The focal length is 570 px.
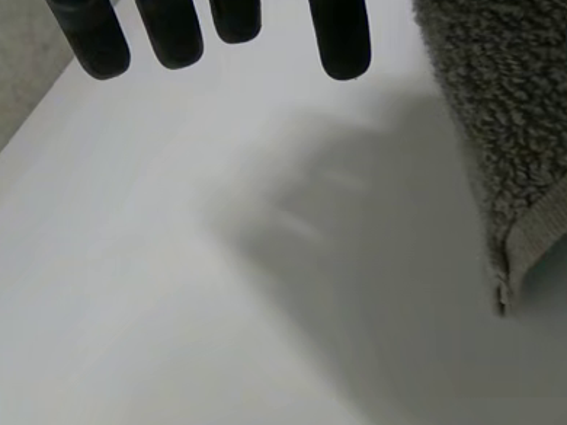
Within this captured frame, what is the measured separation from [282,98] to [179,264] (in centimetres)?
9.0

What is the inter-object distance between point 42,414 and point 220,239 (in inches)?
4.62

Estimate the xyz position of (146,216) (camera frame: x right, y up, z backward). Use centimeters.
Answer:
(-7.0, -0.2, -30.1)

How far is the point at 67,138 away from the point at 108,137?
0.305ft

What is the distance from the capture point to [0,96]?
0.626 m

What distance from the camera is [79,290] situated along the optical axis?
311mm

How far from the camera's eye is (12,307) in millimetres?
367

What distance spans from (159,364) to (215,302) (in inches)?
1.29

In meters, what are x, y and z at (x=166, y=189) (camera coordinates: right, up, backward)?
(-0.060, 0.012, -0.300)

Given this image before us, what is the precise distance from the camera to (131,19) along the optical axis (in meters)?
0.569

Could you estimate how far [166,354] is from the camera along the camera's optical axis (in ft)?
0.739

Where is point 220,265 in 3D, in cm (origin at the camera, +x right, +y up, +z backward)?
(-2.5, -2.1, -23.1)

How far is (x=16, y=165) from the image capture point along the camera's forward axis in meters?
0.558

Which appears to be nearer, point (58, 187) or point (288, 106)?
point (288, 106)

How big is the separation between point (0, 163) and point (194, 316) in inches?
18.65

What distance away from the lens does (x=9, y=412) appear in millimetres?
294

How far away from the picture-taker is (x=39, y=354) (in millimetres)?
304

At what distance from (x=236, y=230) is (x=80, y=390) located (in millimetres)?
99

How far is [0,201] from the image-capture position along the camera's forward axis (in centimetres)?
52.8
